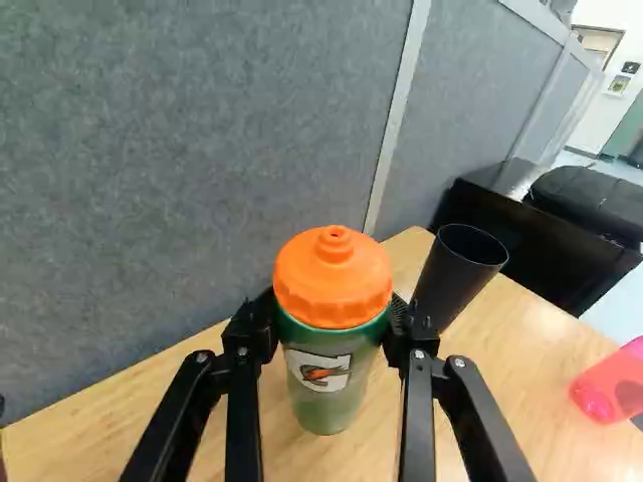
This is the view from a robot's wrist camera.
Of the light wooden table at pixel 517,378 and the spot at 203,41, which has the smaller depth?
The spot at 203,41, by the look of it.
Which lies at the greater depth: the spot at 173,272 or the spot at 471,193?
The spot at 471,193 is deeper.
Quick one: depth of the spot at 271,426?
That's 28.2cm.
How far into the scene is the spot at 562,16, counting from the camera?
Roughly 123.2cm.
